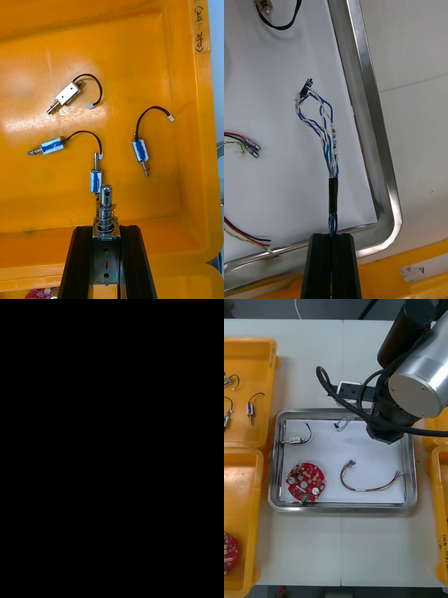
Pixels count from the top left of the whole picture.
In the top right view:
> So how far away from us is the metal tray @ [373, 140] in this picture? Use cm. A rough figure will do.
19 centimeters
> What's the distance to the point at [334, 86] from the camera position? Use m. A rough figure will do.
0.20 meters
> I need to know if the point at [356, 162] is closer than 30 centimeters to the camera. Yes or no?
yes
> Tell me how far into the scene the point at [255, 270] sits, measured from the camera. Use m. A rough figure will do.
0.21 meters
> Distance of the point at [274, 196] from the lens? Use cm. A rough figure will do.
21 centimeters
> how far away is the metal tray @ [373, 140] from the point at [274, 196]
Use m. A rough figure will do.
0.13 meters
